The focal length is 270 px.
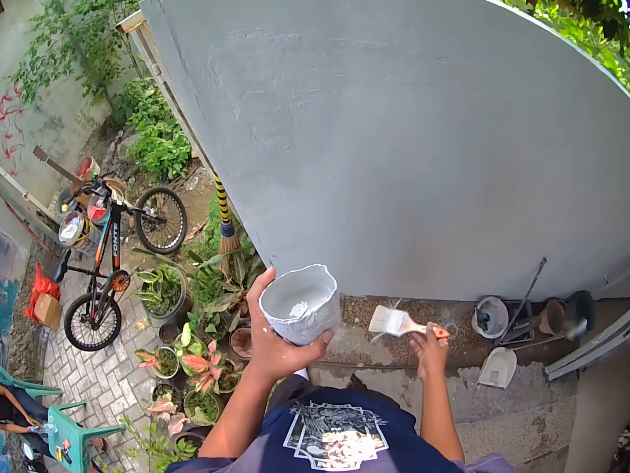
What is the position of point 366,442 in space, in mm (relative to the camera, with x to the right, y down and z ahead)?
(65, 246, 253)

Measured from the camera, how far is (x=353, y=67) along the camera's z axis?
41.9cm

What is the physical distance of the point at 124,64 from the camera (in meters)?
2.040

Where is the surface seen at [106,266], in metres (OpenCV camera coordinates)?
(-1.672, 0.226, 1.698)

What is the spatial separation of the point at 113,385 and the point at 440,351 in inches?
80.98

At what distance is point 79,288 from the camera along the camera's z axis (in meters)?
1.611

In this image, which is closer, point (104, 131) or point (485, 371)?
point (485, 371)

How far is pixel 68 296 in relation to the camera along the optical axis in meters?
1.566

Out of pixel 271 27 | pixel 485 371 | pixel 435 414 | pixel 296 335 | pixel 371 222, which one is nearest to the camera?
pixel 296 335

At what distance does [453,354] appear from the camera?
136.4 centimetres

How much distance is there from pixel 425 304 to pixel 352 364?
579mm

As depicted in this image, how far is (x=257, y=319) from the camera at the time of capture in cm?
32.4

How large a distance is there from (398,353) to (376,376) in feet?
0.611

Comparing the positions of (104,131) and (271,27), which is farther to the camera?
(104,131)

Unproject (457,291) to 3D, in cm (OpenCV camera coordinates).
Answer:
(81.5, 30.7, 137.5)

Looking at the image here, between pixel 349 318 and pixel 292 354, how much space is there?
48.89 inches

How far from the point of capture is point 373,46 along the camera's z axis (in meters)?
0.372

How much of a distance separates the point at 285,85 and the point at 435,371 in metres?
0.655

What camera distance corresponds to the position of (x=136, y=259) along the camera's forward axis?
1800 mm

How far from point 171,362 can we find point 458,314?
179.6 centimetres

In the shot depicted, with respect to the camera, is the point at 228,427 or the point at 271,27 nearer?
the point at 228,427

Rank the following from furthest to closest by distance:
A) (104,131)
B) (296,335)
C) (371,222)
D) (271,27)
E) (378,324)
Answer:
1. (104,131)
2. (371,222)
3. (378,324)
4. (271,27)
5. (296,335)

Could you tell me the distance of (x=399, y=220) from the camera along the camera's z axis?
910 mm
